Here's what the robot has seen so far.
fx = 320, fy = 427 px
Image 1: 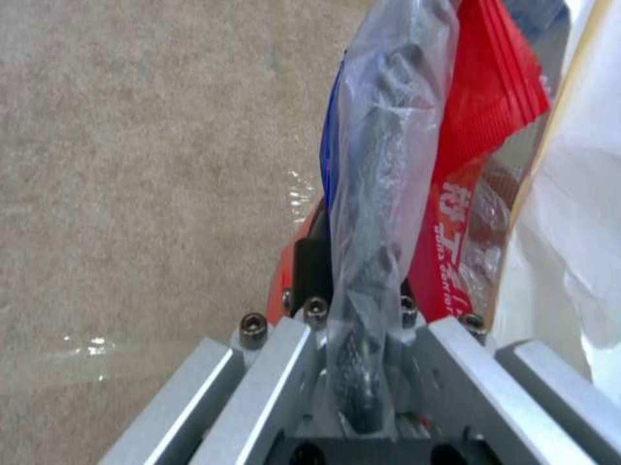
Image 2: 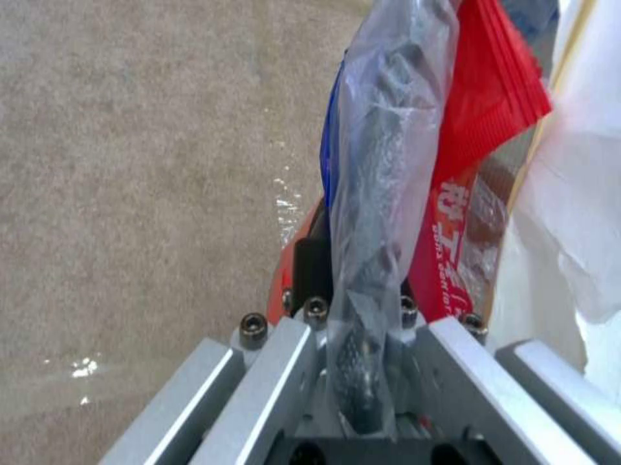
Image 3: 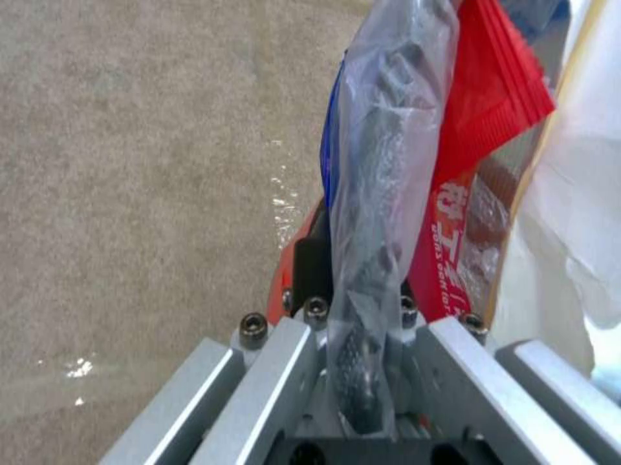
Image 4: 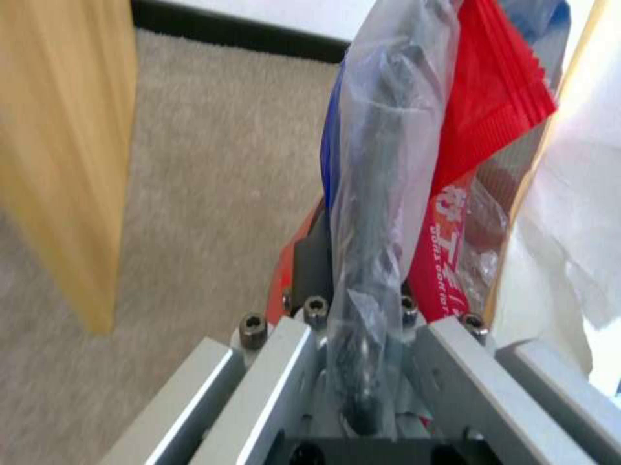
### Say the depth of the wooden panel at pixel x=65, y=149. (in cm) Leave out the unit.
28

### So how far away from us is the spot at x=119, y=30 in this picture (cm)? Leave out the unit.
46

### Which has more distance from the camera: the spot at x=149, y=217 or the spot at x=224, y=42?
spot at x=224, y=42

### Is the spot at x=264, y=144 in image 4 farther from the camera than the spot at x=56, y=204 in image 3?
Yes.

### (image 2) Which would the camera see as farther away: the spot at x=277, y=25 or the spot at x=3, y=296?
spot at x=277, y=25

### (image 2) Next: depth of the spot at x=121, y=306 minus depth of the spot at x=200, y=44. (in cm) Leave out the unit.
-21

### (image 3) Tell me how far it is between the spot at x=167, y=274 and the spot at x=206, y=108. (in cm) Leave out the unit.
24

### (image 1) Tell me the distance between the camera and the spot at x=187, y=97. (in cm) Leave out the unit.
54

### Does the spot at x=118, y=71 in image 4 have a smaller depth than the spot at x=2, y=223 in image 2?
No.

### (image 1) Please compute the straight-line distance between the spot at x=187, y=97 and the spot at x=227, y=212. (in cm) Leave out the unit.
18

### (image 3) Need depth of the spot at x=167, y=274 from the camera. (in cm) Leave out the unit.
42

